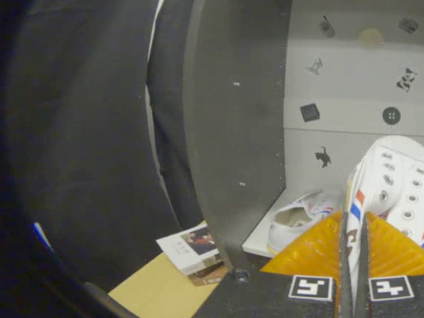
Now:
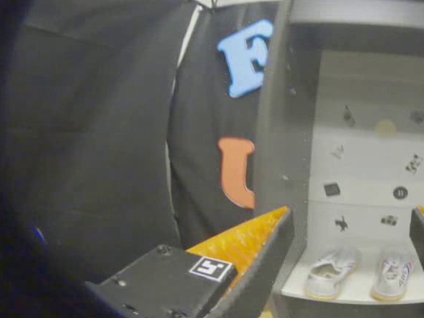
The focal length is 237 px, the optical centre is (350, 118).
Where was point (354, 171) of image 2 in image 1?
[335, 89]
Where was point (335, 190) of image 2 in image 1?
[313, 113]
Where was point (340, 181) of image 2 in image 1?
[319, 101]
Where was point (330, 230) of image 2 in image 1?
[310, 166]
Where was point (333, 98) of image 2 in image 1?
[310, 9]
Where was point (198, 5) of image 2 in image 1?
out of view
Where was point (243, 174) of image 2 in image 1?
hidden
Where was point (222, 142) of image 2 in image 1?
hidden
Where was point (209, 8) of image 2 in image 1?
out of view
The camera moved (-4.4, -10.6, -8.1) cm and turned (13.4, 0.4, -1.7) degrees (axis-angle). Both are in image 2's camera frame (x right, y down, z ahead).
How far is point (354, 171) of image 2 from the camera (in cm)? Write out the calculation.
In image 1: (335, 89)
Lens distortion: too large to triangulate
Estimated depth: about 57.4 cm
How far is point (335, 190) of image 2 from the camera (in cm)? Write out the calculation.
In image 1: (313, 113)
Lens distortion: too large to triangulate
Estimated depth: about 56.9 cm
